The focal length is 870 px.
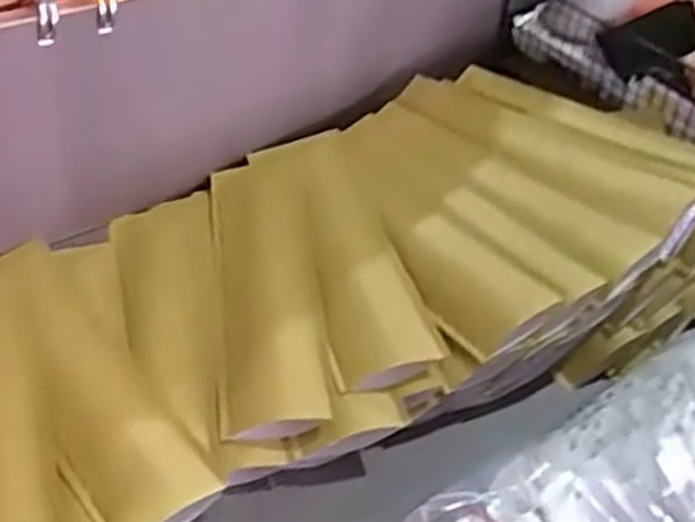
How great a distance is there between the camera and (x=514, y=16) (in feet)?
2.95

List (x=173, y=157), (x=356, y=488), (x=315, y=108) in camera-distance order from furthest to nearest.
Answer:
1. (x=315, y=108)
2. (x=173, y=157)
3. (x=356, y=488)

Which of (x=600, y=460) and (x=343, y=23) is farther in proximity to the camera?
(x=343, y=23)

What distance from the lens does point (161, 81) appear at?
2.138 feet

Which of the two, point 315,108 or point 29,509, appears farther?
point 315,108

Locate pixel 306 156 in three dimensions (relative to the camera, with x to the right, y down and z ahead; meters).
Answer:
(-0.036, -0.091, 0.754)

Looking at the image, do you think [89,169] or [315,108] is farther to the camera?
[315,108]

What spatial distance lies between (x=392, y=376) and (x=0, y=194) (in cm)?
30.6

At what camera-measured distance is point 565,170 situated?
2.308 feet

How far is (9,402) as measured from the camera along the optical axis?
56.5 centimetres

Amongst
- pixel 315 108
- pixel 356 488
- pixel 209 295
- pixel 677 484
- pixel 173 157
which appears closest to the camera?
pixel 677 484

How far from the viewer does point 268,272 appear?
0.64 metres

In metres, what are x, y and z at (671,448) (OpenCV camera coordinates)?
(0.175, 0.102, 0.503)

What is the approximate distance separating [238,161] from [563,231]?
0.934 ft

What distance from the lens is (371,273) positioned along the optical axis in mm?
641

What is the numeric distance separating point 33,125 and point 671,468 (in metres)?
0.46

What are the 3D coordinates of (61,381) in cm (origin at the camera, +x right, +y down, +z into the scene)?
(-19.3, 8.1, 57.7)

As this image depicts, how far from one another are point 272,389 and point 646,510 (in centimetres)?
22.9

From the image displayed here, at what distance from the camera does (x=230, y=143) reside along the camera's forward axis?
74.0cm

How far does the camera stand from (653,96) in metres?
0.80

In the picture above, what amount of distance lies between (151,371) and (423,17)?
1.365 feet

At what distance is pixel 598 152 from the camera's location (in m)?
0.71

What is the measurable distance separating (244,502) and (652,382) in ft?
0.87
